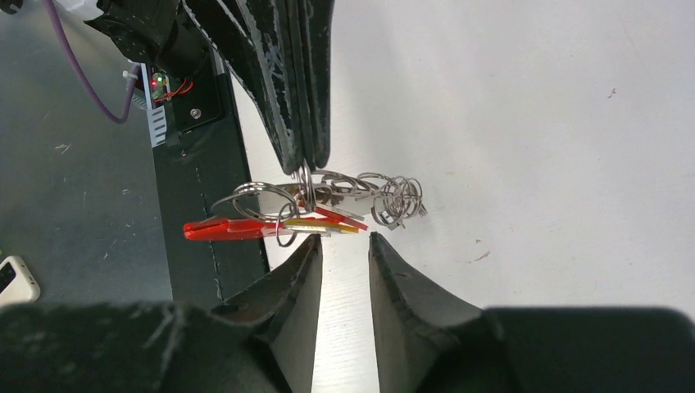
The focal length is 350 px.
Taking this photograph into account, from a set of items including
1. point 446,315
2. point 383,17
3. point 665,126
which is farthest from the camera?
point 383,17

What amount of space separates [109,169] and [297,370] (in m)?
0.547

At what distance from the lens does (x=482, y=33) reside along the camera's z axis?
408 mm

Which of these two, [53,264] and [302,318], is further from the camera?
[53,264]

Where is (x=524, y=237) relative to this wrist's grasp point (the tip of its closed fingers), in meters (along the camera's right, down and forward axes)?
(0.182, 0.021, 0.212)

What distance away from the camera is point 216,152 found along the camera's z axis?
46.4 cm

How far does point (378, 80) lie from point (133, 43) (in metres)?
0.280

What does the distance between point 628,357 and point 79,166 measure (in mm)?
649

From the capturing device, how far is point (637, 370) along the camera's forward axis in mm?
29

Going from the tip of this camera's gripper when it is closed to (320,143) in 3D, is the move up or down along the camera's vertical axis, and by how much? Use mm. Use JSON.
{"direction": "up", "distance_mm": 35}

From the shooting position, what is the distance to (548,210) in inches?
14.19

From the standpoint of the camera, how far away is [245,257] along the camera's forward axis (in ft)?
1.410

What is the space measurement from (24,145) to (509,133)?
0.708m

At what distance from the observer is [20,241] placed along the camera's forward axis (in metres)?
0.523

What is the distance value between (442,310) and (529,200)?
0.340m

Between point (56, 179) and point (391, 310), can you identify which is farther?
point (56, 179)

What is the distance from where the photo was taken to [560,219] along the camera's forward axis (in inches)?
14.04

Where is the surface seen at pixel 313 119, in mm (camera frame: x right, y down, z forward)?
(-10, -24, 106)

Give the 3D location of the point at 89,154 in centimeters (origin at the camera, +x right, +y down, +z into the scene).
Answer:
(-38.2, -6.7, 51.9)

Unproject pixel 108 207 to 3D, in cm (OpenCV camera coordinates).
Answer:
(-33.7, 1.1, 49.4)

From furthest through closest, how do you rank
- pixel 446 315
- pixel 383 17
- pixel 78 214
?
pixel 78 214 → pixel 383 17 → pixel 446 315

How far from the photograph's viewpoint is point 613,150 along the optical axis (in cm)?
35.6

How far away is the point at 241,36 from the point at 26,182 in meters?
0.623

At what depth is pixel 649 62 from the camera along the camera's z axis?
1.188ft

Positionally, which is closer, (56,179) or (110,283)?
(110,283)

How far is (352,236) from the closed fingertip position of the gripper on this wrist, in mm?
255

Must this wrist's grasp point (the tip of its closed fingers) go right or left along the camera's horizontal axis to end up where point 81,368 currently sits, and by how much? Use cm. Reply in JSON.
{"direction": "left", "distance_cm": 2.1}
